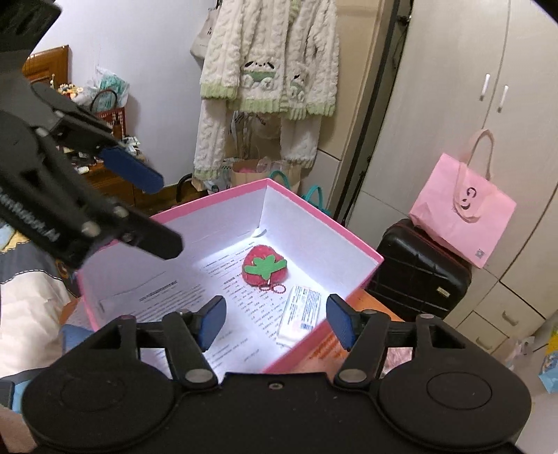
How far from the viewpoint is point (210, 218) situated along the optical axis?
0.346m

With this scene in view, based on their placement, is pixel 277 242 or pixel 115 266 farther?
pixel 277 242

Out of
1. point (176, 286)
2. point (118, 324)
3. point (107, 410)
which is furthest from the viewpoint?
point (176, 286)

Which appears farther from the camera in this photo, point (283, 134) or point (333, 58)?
point (283, 134)

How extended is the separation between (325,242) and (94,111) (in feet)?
3.947

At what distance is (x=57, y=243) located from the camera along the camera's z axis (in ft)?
0.234

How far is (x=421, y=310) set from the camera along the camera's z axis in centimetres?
77.5

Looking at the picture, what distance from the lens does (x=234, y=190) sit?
350mm

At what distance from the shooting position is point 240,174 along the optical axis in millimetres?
1081

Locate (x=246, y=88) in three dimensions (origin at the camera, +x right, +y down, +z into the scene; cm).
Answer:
(-9.7, -53.4, 78.6)

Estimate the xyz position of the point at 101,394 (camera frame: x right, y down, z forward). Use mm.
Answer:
(-39, 34, 41)

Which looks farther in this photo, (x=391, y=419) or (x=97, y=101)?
(x=97, y=101)

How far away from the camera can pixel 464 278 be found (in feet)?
2.241

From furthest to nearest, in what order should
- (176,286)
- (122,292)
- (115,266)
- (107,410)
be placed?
(176,286)
(122,292)
(115,266)
(107,410)

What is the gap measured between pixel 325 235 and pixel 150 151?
53.27 inches

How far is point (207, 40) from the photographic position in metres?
0.993

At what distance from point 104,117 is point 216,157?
621mm

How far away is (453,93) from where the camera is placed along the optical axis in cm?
61.3

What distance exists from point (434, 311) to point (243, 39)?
1.108 meters

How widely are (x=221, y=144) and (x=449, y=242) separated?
88.9 centimetres

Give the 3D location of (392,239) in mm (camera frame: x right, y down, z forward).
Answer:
(389, -12, 804)

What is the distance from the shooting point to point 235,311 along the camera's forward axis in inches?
12.98

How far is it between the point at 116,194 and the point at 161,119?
1.833ft
